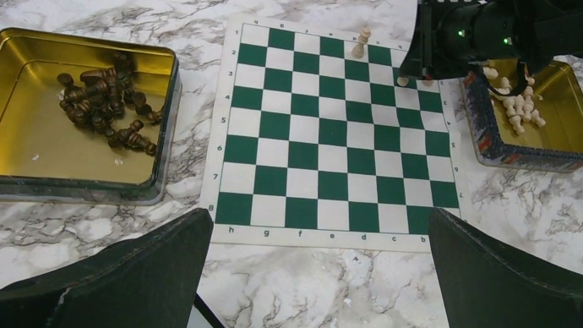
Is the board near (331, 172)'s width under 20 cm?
no
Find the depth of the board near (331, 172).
450 mm, roughly.
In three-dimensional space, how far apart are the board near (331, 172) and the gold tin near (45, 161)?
304 mm or so.
